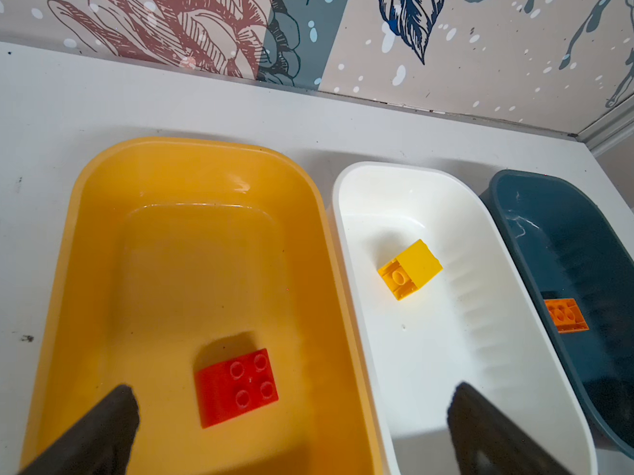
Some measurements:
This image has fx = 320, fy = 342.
Operator: whats the distance gripper tips -> the white tray at (x=464, y=331)
[1] 403 millimeters [2] 267 millimeters [3] 607 millimeters [4] 914 millimeters
Robot: 2
Operator: Is the yellow tray at (x=198, y=274) left or right of the gripper, and by how much?
[1] 71 millimeters right [2] 71 millimeters left
Robot: 2
Operator: Approach-axis distance from fingertips to the yellow tray at (x=198, y=274), please.
[1] 77 millimeters [2] 141 millimeters [3] 260 millimeters
Robot: 2
